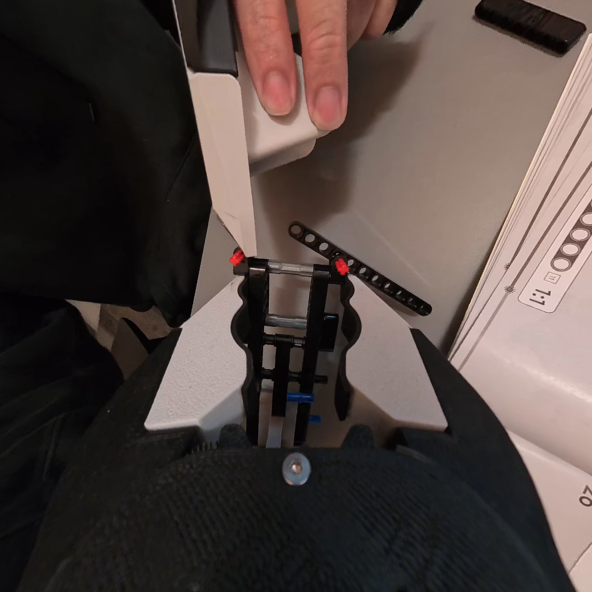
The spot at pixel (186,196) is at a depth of 26.6 cm.
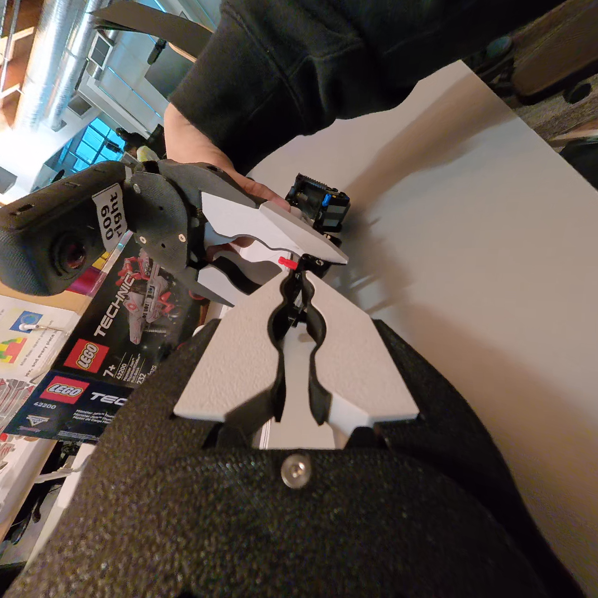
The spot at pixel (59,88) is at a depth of 466.9 cm.
